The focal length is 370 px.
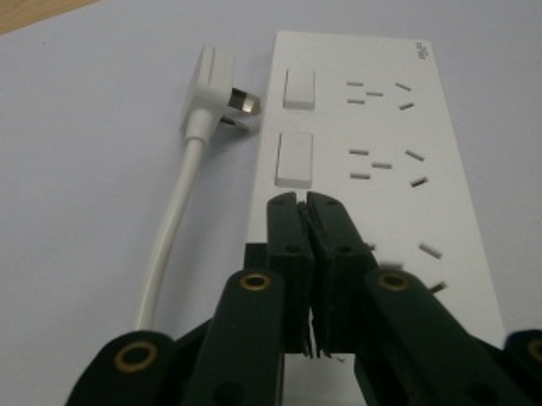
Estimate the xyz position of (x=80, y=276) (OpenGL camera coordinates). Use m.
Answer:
(-0.078, -0.030, -0.148)

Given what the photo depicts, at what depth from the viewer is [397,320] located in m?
0.06

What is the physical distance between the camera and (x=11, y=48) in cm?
23.1

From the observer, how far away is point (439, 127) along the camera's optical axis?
0.17 m

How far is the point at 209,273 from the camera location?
0.15 m

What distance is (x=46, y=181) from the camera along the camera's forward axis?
0.569 ft

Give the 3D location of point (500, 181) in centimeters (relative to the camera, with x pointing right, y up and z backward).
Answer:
(11.1, 1.0, -18.0)

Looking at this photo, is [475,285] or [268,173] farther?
[268,173]

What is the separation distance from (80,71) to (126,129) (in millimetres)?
61

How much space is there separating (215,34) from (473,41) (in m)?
0.17

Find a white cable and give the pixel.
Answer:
(166, 235)

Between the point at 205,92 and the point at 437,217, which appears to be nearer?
the point at 437,217

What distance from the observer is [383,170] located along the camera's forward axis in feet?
0.49

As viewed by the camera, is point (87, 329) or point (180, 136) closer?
point (87, 329)

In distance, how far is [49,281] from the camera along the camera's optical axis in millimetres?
146

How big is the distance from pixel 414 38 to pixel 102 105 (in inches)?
7.94

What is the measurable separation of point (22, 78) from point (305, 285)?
0.23m

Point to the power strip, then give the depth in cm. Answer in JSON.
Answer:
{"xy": [385, 153], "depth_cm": 15.5}

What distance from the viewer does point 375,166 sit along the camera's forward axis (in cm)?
15.4
